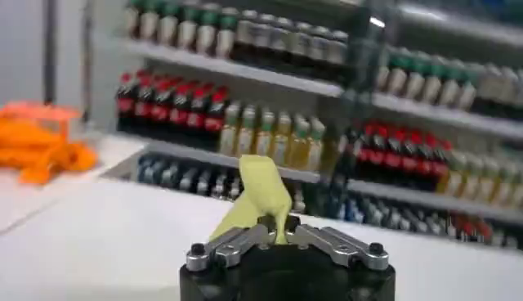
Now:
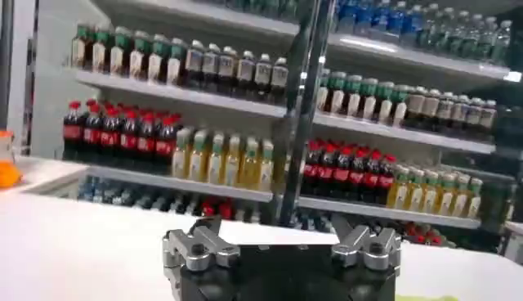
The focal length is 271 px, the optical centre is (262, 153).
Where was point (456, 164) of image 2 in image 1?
[518, 153]
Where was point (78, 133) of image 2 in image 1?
[130, 107]
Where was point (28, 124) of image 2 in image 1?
[85, 97]
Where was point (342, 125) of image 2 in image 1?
[401, 108]
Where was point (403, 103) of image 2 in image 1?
[472, 86]
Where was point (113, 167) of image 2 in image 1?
[163, 141]
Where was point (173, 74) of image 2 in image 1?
[225, 46]
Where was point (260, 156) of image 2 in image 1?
[309, 136]
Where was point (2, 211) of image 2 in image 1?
[92, 198]
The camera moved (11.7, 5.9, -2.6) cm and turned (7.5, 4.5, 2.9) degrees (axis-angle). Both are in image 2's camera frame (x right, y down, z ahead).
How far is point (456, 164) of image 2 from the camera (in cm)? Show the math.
Match in image 1: (518, 153)
Lens distortion: small
Corrected for the turn = (518, 153) rotated by (-7.5, -4.5, -2.9) degrees = (482, 176)
Parallax in x = 482 - 456 = 26 px
Pixels from centre = 482 - 262 = 220 px
Depth = (focal length * move right - pixels from centre * move ahead) / parallax = (271 * 11.7 - 220 * (-2.6)) / 26 = (3170.7 - (-572)) / 26 = 3742.7 / 26 = 143.9 cm
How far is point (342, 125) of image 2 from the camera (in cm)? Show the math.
Match in image 1: (401, 108)
Lens distortion: small
Corrected for the turn = (401, 108) rotated by (-7.5, -4.5, -2.9) degrees = (372, 139)
Parallax in x = 372 - 342 = 30 px
Pixels from centre = 372 - 262 = 110 px
Depth = (focal length * move right - pixels from centre * move ahead) / parallax = (271 * 11.7 - 110 * (-2.6)) / 30 = (3170.7 - (-286)) / 30 = 3456.7 / 30 = 115.2 cm
